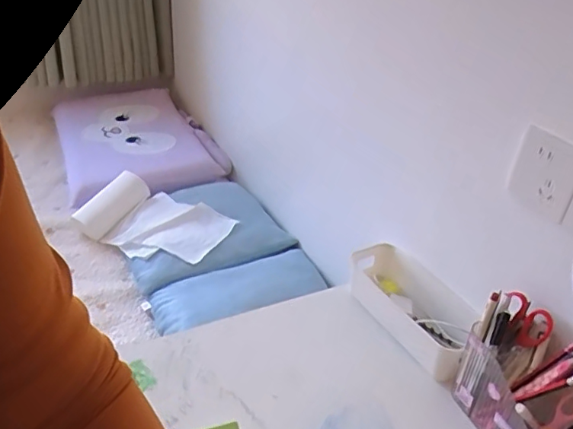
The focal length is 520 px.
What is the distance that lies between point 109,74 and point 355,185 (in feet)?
4.75

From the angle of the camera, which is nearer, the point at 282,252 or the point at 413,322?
the point at 413,322

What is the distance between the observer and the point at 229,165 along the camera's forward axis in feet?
5.63

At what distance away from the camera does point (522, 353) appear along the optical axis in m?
0.67

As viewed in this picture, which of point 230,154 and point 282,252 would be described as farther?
point 230,154

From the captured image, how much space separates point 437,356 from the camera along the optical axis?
29.44 inches

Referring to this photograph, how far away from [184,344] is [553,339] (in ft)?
1.66

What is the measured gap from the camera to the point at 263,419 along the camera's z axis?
675 mm

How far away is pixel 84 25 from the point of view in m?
2.00

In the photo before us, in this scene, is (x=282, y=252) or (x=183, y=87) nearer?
(x=282, y=252)

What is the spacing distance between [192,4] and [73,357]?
6.385ft

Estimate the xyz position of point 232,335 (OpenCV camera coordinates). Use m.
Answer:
(-0.087, 0.195, 0.844)

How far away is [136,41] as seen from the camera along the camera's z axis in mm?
2140

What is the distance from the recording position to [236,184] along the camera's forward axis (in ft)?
5.30

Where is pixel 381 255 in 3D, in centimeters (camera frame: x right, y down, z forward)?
(16.6, 7.3, 91.6)

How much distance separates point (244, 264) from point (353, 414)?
60.4 cm

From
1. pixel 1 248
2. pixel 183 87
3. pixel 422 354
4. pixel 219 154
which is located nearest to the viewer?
pixel 1 248

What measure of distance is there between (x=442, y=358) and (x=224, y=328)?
1.124ft

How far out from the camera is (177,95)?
219.6cm

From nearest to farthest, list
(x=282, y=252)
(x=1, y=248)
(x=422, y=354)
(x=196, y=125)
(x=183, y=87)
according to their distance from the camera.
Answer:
(x=1, y=248)
(x=422, y=354)
(x=282, y=252)
(x=196, y=125)
(x=183, y=87)

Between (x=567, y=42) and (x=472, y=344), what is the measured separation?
38.1 centimetres

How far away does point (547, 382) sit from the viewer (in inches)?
24.23

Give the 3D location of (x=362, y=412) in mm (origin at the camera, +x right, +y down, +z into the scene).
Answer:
(102, 268, 706)
